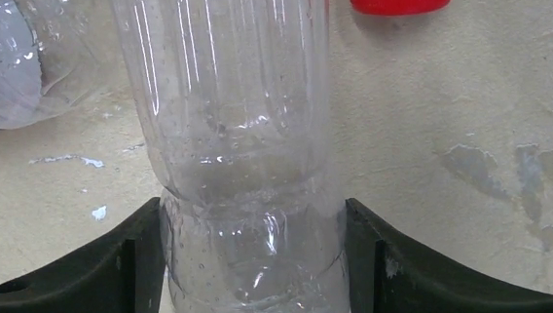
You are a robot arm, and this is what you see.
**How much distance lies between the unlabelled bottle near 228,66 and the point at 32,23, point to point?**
2.0 inches.

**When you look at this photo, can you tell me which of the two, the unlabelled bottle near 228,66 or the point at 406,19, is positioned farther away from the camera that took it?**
The point at 406,19.

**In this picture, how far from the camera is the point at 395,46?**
6.1 inches.

